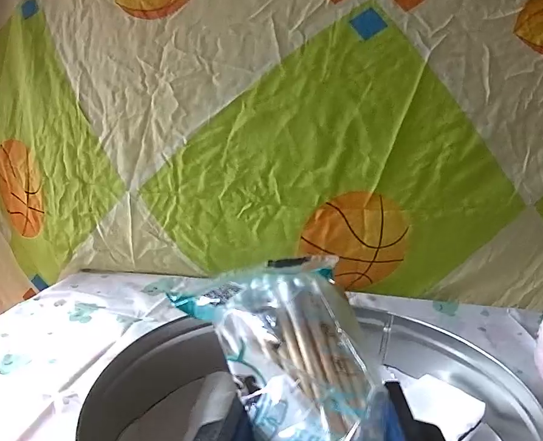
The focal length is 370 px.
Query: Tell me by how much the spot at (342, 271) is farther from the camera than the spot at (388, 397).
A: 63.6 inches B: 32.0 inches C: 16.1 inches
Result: C
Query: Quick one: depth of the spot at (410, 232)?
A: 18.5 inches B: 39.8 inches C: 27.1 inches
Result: A
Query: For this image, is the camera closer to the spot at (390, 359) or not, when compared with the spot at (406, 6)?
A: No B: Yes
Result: B
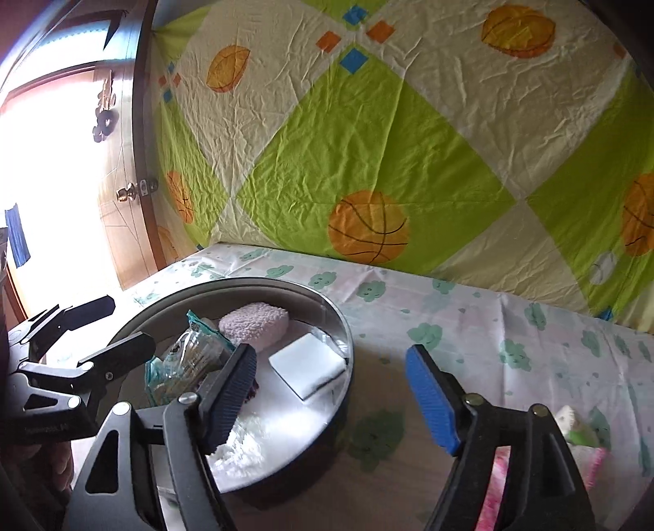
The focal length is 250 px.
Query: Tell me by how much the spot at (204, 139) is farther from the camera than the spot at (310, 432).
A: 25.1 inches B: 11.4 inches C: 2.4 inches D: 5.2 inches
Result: B
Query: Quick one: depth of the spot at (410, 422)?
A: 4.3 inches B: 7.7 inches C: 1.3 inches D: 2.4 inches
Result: B
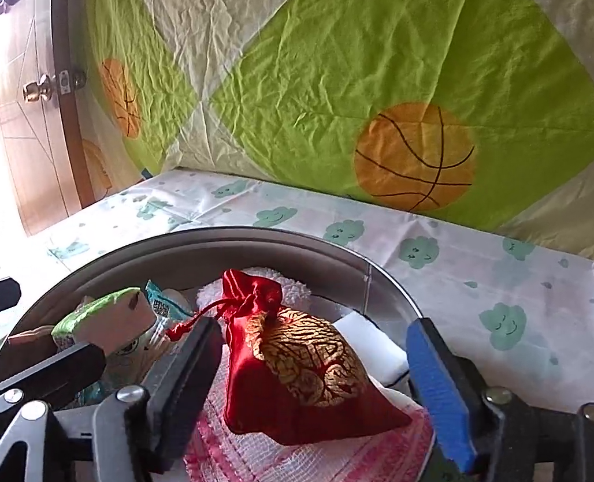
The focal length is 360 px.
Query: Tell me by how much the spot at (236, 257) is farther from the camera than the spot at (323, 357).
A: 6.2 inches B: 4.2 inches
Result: A
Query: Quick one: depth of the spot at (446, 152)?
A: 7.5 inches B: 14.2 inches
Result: B
